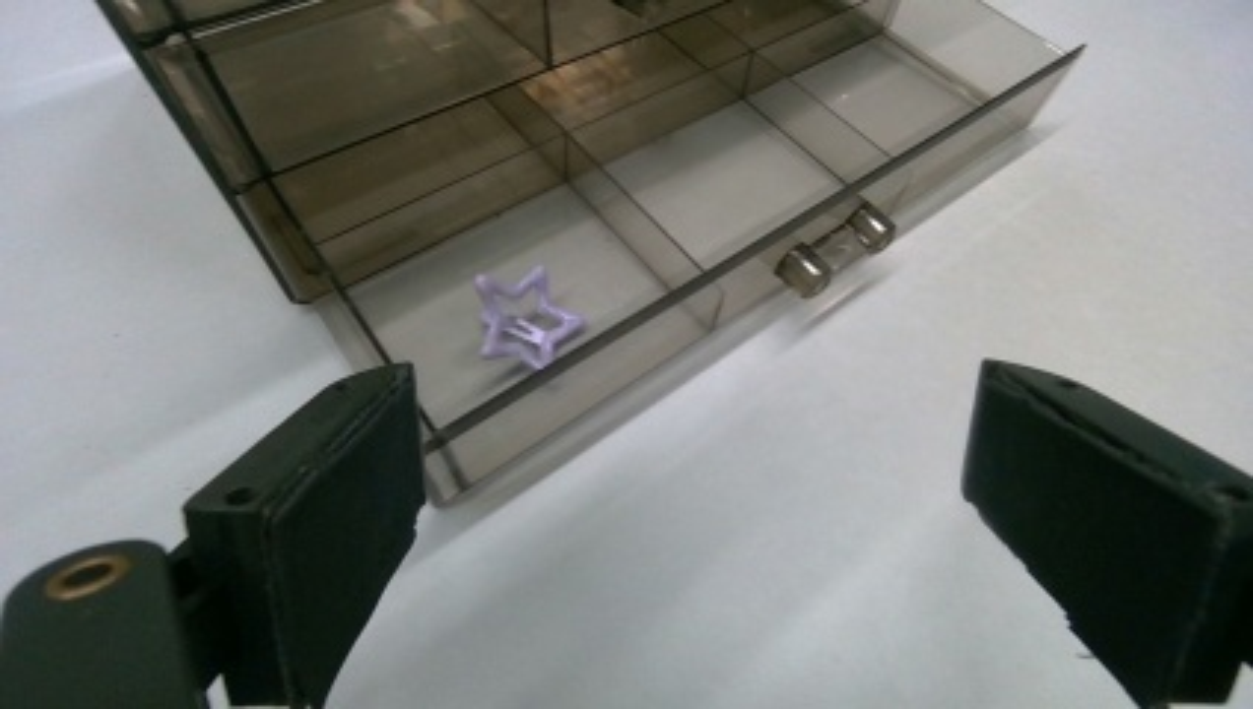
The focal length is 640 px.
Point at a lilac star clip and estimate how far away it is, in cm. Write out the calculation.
Pixel: (518, 338)
Endpoints: (486, 321), (577, 314)
Span in the image = sqrt((577 - 486)^2 + (321 - 314)^2) = 91 px
Physical span: about 2.4 cm
Depth = focal length * physical span / span in the image = 640 * 2.4 / 91 = 16.9 cm
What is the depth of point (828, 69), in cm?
23.4
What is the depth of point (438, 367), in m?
0.160
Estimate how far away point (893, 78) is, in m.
0.234
